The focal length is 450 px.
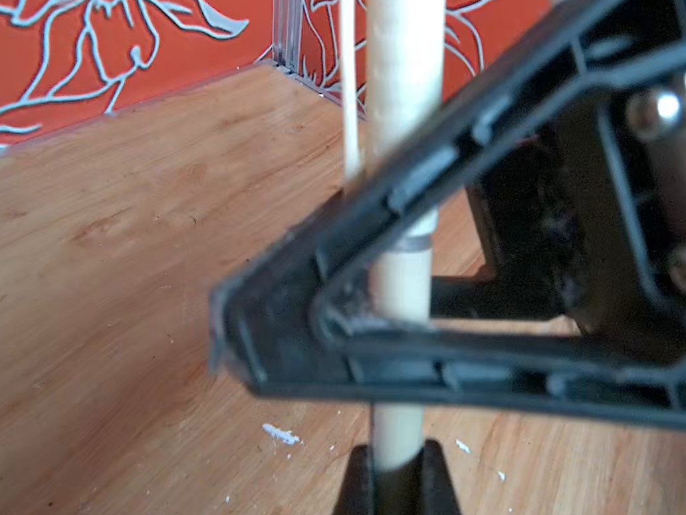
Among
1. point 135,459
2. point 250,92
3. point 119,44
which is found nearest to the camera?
point 135,459

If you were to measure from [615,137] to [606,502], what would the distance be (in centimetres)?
37.1

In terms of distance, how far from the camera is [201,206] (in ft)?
1.61

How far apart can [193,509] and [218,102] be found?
47.6 cm

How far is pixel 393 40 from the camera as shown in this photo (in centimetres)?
6.5

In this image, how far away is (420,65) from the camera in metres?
0.07

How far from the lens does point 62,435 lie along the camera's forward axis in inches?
13.21

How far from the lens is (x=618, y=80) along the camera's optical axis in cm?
5.6

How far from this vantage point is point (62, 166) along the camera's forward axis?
0.51 meters

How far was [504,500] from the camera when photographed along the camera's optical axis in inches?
13.16

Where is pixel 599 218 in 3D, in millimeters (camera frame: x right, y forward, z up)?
(42, 69, 6)

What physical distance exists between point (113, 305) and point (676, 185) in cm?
42.0

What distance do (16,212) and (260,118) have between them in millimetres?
287

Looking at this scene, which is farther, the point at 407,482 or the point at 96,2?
the point at 96,2

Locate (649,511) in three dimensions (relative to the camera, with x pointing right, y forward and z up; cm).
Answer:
(23.4, 33.7, -17.9)

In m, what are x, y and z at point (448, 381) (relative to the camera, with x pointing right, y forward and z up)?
(0.017, 0.070, -0.018)

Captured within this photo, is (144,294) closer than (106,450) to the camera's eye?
No

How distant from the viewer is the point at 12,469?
0.32 m

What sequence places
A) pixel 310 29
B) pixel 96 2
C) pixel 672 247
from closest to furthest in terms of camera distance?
pixel 672 247
pixel 96 2
pixel 310 29

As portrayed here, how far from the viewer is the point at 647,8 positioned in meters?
0.06

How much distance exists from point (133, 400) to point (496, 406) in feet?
1.12

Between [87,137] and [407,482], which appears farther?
[87,137]

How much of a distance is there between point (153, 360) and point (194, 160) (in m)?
0.24
